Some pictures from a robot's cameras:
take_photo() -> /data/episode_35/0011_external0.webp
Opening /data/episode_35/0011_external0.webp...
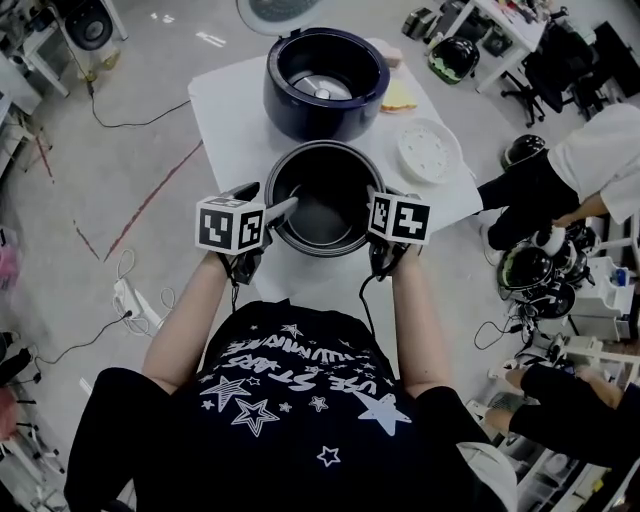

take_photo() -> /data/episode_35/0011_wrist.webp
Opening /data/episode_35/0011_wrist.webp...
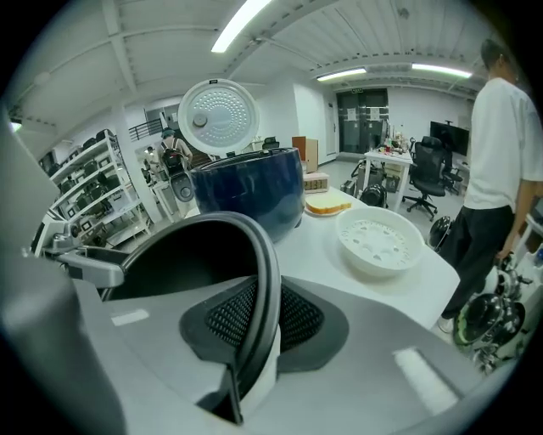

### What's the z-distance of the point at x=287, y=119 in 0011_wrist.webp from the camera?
291 cm

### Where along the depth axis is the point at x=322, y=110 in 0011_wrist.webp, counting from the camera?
315 cm

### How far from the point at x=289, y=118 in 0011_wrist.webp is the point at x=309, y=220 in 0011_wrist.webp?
351 cm

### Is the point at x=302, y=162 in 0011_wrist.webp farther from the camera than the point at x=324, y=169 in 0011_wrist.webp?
no

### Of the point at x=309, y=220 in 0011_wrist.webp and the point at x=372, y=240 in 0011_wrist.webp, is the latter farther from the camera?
no

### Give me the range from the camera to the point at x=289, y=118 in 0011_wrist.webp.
285 cm

